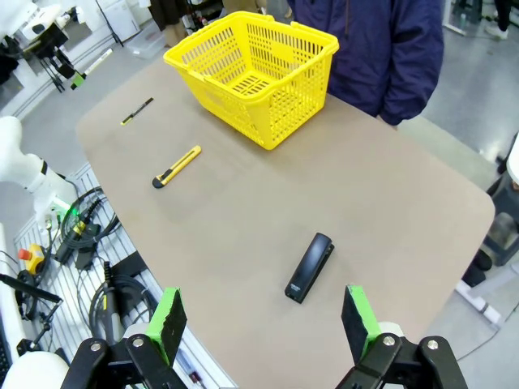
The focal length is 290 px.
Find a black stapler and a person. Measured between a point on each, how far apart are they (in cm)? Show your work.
Black stapler: pixel (310, 268), depth: about 45.8 cm
Person: pixel (381, 49), depth: about 63.0 cm
Offset in the image plane: about 54.3 cm
Depth offset = 63.0 - 45.8 = 17.2 cm
Distance = sqrt(offset in the image plane^2 + depth offset^2) = sqrt(54.3^2 + 17.2^2) = 57.0 cm
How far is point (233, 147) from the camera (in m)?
0.680
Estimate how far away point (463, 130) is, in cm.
165.5
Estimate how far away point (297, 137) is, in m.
0.657
